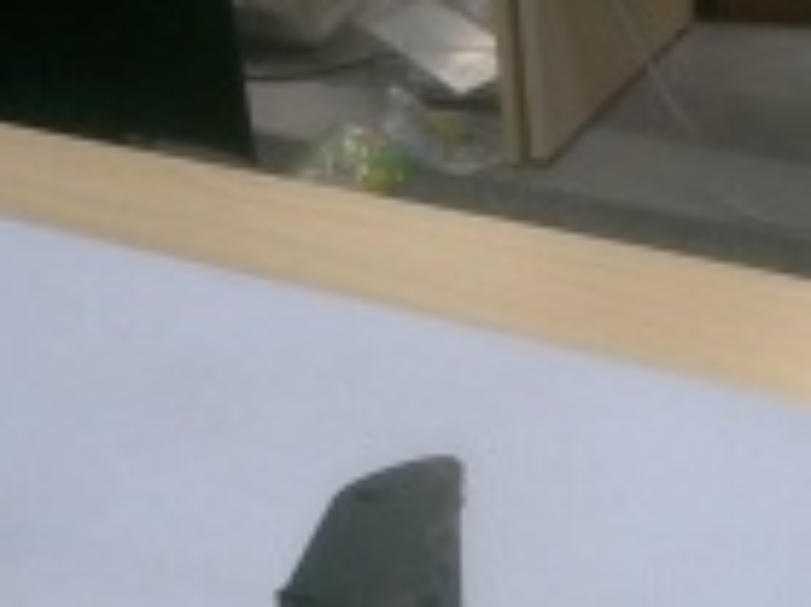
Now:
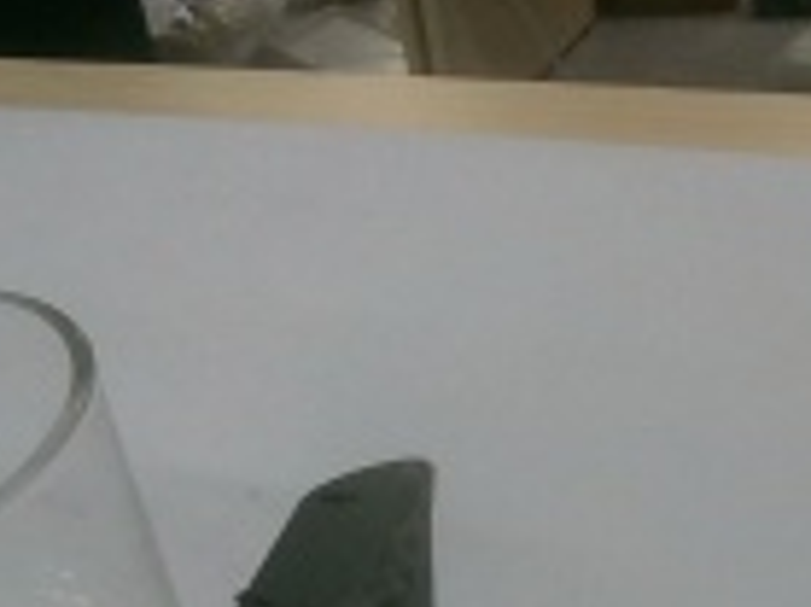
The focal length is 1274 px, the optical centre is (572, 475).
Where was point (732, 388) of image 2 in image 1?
out of view
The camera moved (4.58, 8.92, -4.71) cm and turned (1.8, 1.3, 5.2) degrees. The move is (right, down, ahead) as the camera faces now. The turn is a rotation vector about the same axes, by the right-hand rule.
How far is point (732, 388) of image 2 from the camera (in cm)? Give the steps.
In image 1: out of view, so can't triangulate
Depth by eye ≈ 29.3 cm
